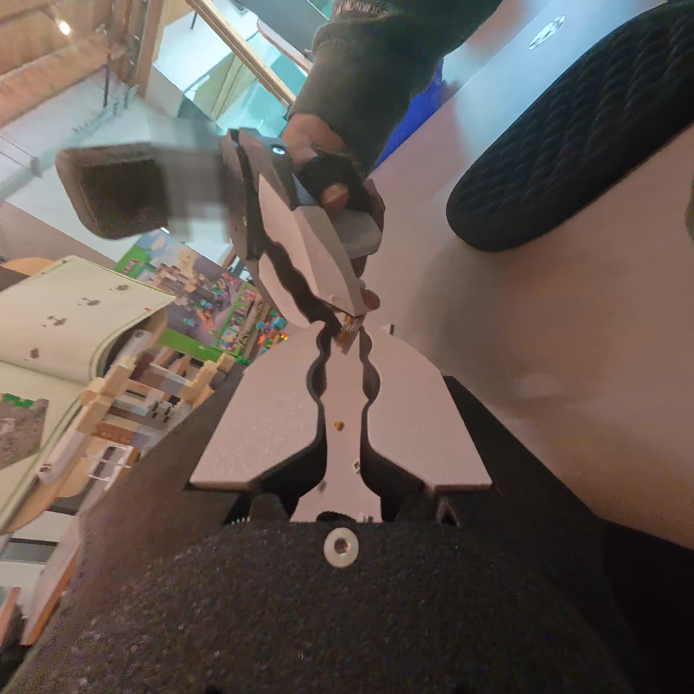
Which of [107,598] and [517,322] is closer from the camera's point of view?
[107,598]

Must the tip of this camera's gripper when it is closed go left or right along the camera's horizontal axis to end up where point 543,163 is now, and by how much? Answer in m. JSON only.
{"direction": "right", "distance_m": 0.136}

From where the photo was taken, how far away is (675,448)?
0.347ft

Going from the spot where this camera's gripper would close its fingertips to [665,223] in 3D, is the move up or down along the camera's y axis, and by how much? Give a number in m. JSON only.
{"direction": "up", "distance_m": 0.052}

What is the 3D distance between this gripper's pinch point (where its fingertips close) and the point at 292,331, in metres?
0.334

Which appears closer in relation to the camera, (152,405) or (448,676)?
(448,676)

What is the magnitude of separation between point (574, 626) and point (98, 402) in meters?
0.341

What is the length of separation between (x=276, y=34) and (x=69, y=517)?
315.4cm

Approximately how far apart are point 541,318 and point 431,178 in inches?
10.77

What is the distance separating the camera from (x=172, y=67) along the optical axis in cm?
472.9

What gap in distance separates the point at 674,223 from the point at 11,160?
5.760 metres

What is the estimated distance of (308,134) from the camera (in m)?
0.192

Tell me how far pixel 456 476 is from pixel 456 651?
30 mm

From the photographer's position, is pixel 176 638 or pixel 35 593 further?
pixel 35 593

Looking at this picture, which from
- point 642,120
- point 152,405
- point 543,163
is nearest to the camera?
point 642,120

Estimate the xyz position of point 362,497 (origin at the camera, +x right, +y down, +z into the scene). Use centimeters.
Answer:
(1.1, 10.4, 20.0)

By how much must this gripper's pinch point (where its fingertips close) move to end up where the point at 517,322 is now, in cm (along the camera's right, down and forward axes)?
(10.5, -0.6, 3.4)

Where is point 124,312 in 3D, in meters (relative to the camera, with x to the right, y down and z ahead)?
(-0.320, -0.050, 0.419)

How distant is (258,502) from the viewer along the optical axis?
0.058 meters

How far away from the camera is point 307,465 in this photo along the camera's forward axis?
7.0cm

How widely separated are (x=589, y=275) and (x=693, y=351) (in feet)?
0.199

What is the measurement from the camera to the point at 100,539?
5.3 centimetres

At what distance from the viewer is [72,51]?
3760mm

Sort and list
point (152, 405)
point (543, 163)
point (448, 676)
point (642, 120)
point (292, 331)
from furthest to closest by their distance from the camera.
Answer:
point (292, 331) → point (152, 405) → point (543, 163) → point (642, 120) → point (448, 676)

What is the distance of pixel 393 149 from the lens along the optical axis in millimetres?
534

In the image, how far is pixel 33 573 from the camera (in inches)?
110.22

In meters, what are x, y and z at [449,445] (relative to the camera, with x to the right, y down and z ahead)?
(0.025, 0.024, 0.072)
